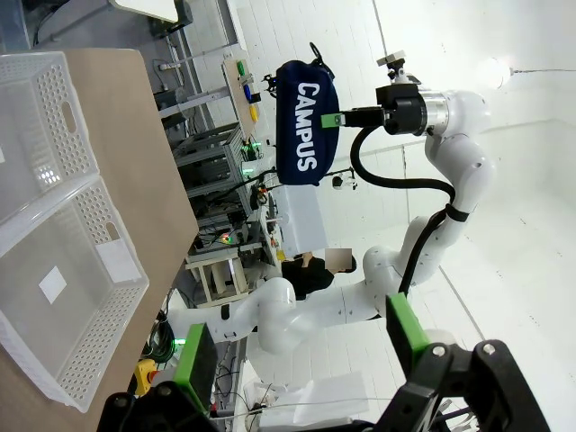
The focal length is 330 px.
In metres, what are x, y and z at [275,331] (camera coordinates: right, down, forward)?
(-0.034, 0.296, 0.846)

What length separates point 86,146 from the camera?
430 mm

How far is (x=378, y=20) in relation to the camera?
328.6 centimetres

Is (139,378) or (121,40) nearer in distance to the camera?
(139,378)

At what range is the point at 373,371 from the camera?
269.1 cm

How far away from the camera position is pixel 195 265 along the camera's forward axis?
2811 millimetres

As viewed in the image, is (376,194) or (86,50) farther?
(376,194)

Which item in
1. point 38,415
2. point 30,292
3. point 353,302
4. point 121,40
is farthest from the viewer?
point 121,40

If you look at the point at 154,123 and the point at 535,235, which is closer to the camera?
the point at 154,123

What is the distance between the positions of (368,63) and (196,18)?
7.150 ft

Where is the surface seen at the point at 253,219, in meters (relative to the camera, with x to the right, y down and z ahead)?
(-0.307, -0.019, 2.829)

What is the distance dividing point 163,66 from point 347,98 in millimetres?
2208

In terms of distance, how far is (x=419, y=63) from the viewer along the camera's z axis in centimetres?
350.8

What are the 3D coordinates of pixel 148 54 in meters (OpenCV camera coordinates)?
(-1.355, -1.619, 2.685)

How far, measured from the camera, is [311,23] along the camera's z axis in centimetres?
336.9

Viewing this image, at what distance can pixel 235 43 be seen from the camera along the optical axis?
9.817ft

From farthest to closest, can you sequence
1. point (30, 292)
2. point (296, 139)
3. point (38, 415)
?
point (296, 139) > point (30, 292) > point (38, 415)

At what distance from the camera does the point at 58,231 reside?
42.0 cm

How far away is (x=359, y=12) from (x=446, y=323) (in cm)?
363.9

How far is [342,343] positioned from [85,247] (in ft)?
9.864

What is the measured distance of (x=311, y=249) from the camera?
2.826m

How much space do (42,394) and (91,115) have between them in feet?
1.671

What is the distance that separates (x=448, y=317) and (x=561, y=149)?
3.378 metres
